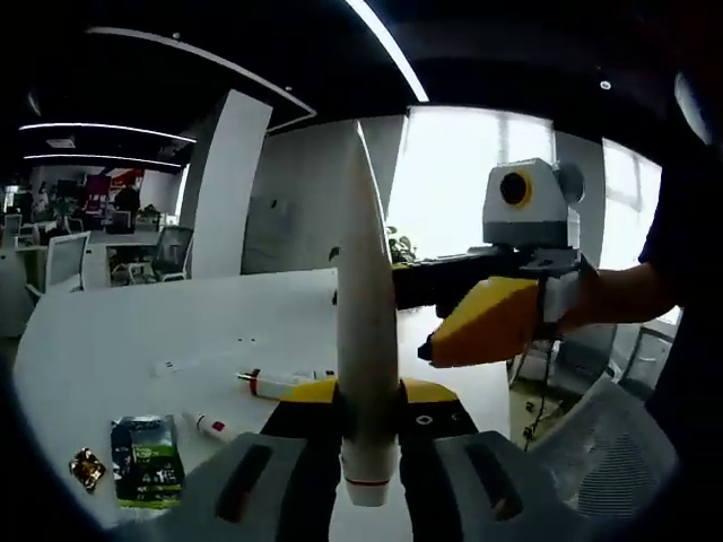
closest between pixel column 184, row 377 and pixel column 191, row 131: pixel column 184, row 377
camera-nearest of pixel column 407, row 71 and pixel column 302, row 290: pixel column 302, row 290
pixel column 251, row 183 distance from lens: 9 feet
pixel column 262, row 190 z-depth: 11 feet
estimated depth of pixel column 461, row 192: 7 feet
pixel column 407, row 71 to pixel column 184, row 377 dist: 8 feet
